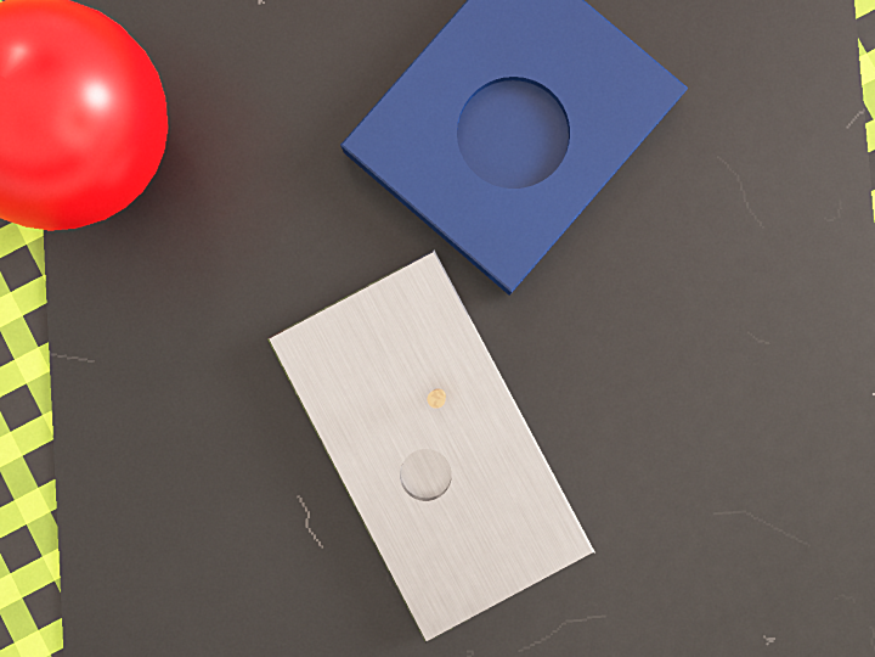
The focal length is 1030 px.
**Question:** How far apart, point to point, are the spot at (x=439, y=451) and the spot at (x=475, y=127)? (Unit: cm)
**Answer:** 9

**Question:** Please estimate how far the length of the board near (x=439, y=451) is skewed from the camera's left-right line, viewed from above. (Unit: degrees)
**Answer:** 62

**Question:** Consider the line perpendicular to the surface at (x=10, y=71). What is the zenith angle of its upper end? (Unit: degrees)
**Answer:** 9

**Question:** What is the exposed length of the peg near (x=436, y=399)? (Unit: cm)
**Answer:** 4

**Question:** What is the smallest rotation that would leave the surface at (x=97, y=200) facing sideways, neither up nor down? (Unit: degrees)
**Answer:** 15

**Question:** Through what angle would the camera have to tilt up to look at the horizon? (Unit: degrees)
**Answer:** 87

